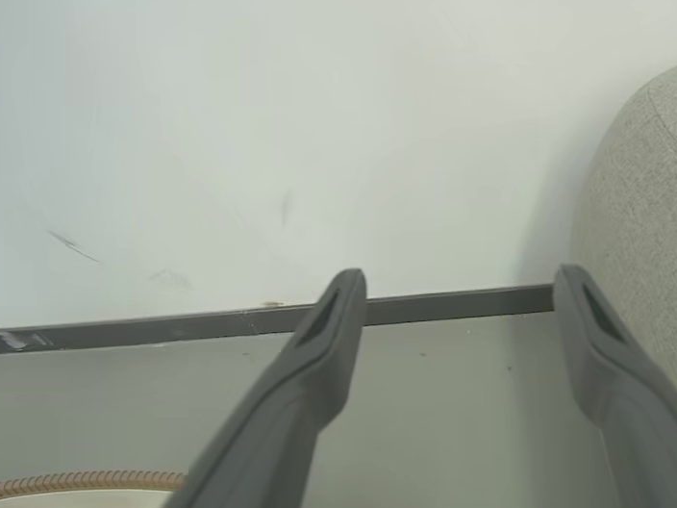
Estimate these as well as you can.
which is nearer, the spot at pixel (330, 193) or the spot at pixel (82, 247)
spot at pixel (330, 193)

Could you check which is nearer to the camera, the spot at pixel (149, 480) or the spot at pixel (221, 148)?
spot at pixel (149, 480)

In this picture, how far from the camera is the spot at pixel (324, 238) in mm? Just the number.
515

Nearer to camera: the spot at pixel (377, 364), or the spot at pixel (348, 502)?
spot at pixel (348, 502)

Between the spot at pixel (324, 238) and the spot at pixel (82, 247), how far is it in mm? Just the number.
275

